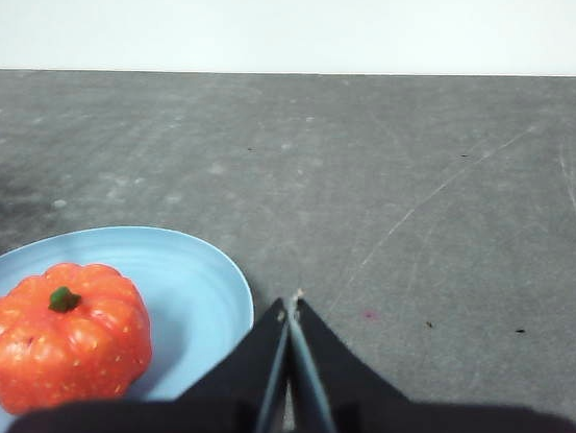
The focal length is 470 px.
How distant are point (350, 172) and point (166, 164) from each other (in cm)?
18.9

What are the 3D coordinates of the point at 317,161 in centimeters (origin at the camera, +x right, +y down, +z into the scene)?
(3.0, -5.7, 48.1)

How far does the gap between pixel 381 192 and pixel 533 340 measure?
0.608 ft

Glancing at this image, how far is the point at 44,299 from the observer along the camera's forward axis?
0.233m

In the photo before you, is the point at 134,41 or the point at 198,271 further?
the point at 134,41

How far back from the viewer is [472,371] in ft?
0.847

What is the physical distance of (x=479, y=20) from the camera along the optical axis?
0.672 m

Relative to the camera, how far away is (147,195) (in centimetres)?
43.1

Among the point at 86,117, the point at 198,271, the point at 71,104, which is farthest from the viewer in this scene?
the point at 71,104

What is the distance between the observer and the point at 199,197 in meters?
0.427

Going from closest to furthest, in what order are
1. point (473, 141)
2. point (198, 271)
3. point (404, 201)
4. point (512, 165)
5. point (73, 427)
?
point (73, 427) → point (198, 271) → point (404, 201) → point (512, 165) → point (473, 141)

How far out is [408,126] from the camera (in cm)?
54.8

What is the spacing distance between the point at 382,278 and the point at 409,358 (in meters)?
0.070

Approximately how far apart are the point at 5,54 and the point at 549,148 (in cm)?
84.0

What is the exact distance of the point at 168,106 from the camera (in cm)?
62.9

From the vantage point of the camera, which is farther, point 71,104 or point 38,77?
point 38,77

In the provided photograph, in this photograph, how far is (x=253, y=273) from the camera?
33.5cm

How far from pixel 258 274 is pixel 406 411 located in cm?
28.0

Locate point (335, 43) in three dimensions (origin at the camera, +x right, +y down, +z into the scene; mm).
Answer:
(73, -264, 720)

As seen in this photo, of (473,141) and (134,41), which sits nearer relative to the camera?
(473,141)

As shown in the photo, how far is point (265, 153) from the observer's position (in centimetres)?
50.0

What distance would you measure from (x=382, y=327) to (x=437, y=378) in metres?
0.044

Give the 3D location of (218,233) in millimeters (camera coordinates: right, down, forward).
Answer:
(-56, 14, 379)
